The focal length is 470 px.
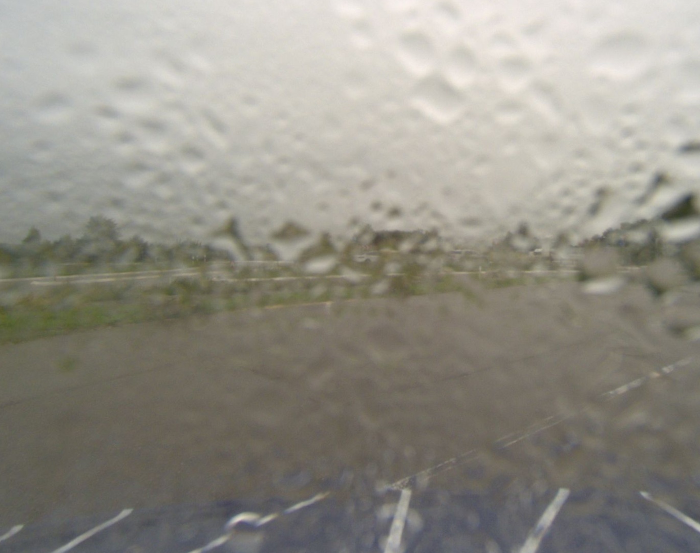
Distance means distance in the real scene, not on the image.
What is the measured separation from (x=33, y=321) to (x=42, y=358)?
3.08 meters

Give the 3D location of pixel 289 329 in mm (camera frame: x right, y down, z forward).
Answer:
(-1096, 1027, 9461)

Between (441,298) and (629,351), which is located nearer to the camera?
(629,351)

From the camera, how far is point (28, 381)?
6.17 meters

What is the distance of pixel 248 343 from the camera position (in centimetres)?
811

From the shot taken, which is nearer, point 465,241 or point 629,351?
point 629,351

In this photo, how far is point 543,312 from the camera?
35.4ft

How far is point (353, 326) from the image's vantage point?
9.53 m

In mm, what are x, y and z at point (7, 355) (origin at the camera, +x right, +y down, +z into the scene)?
(-4952, 1147, 7661)

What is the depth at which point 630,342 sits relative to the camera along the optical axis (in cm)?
747

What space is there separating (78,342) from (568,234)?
5340cm

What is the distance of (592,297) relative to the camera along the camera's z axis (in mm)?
13435

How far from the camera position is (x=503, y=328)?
8.96m

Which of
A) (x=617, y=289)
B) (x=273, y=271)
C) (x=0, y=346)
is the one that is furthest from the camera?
(x=273, y=271)

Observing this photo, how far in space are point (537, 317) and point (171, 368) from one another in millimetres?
7572

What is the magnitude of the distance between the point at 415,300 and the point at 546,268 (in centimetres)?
3268

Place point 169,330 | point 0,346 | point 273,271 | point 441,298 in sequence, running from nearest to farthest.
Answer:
point 0,346 → point 169,330 → point 441,298 → point 273,271

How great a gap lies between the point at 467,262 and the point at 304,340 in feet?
129

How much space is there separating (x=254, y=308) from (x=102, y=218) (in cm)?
4553

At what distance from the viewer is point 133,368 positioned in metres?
6.72

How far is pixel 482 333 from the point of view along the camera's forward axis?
8.56m

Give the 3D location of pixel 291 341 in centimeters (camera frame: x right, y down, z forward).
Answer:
(-92, 109, 821)

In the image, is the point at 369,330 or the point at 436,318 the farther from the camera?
the point at 436,318
